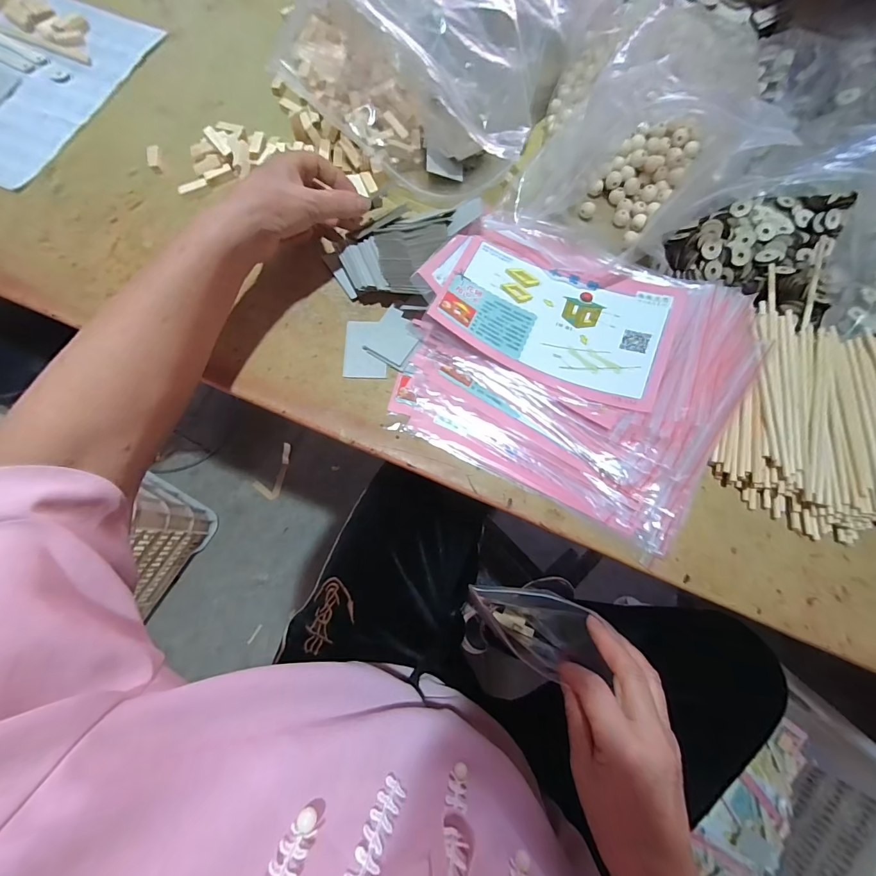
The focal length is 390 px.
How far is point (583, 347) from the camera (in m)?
0.327
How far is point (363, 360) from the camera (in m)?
0.380
